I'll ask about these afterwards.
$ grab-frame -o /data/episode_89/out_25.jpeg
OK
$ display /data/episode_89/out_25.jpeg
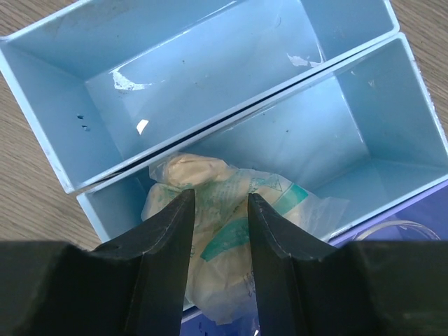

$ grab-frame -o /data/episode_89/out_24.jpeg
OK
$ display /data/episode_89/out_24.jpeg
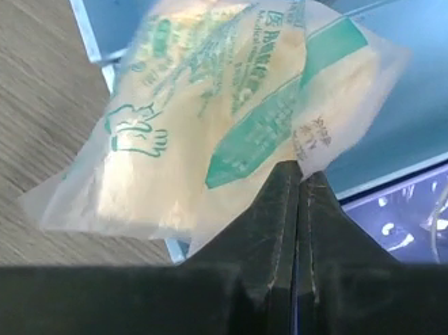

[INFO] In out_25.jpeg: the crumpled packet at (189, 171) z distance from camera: 14.4 centimetres
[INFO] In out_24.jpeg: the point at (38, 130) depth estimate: 27.6 centimetres
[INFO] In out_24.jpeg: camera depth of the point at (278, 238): 9.3 centimetres
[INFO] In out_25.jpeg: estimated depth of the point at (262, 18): 18.6 centimetres
